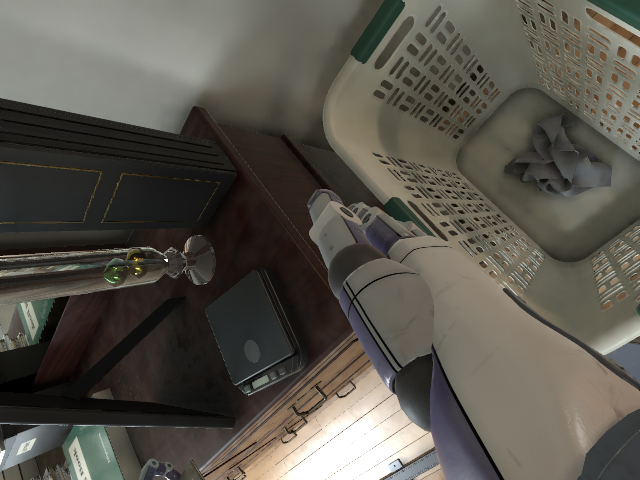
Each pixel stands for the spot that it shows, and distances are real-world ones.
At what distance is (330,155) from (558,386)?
0.927 m

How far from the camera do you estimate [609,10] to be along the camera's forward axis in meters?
0.482

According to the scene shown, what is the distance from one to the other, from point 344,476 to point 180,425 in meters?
1.308

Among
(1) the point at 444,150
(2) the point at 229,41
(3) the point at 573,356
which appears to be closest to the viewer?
(3) the point at 573,356

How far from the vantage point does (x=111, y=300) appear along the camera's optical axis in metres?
0.844

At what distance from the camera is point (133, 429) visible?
810 millimetres

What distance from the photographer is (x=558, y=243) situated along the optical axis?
41.82 inches

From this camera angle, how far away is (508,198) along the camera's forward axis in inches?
44.65

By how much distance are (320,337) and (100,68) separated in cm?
48.5

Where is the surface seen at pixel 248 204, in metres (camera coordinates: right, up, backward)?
(-0.108, 0.054, -0.559)

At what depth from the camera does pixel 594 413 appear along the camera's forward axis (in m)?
0.064

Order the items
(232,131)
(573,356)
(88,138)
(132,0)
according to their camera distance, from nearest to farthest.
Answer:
(573,356), (88,138), (132,0), (232,131)

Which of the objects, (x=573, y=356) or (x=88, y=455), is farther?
(x=88, y=455)

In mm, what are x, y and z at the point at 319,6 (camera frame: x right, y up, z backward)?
(-1, 414, -653)

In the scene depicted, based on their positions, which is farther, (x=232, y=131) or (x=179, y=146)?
(x=232, y=131)

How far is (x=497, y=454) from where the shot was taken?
0.066m

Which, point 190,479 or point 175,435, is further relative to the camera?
point 175,435

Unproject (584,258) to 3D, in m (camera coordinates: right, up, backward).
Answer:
(0.737, -0.052, -1.028)

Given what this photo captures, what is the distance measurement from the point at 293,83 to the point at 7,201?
1.765 feet

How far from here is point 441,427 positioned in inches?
3.08

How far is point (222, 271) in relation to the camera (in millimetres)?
603

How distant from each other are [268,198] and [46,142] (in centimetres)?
27.0

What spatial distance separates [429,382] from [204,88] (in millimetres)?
669
